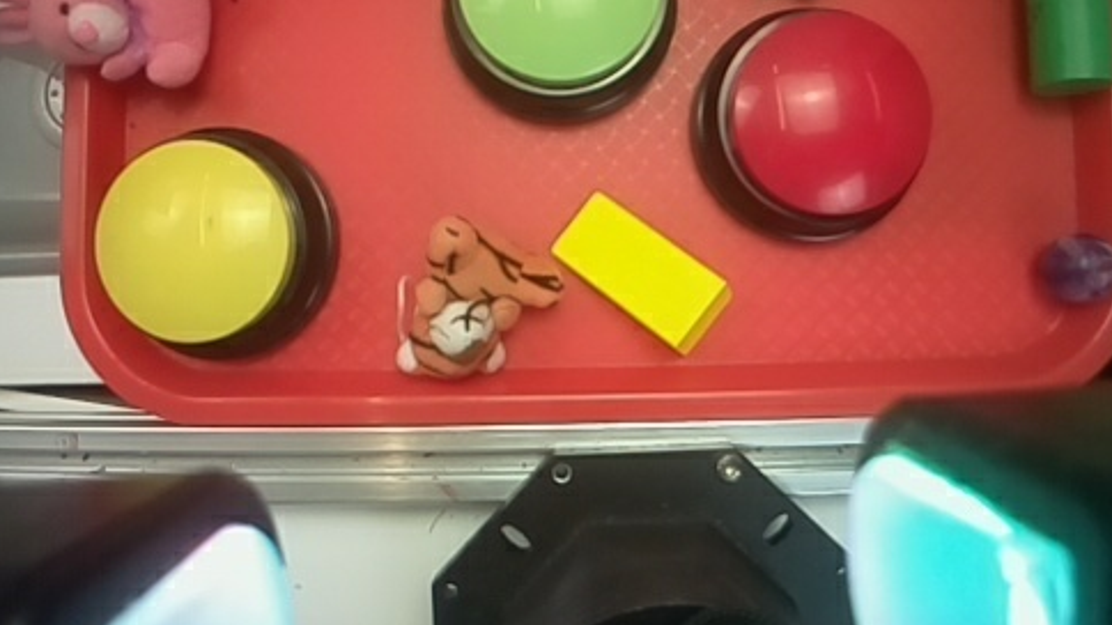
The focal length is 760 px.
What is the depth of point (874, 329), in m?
0.29
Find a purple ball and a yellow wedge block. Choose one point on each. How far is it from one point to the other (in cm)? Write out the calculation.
Purple ball: pixel (1076, 267), depth ≈ 27.6 cm
Yellow wedge block: pixel (644, 272), depth ≈ 27.6 cm
Offset in the image plane ≈ 16.3 cm
Depth offset = 27.6 − 27.6 = 0.0 cm
Distance = √(offset in the image plane² + depth offset²) = √(16.3² + 0.0²) = 16.3 cm
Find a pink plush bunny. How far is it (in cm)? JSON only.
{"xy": [99, 12], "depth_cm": 24.8}
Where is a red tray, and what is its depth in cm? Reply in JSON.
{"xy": [938, 355], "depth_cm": 28.9}
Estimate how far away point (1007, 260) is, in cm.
29.1
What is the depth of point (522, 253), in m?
0.27
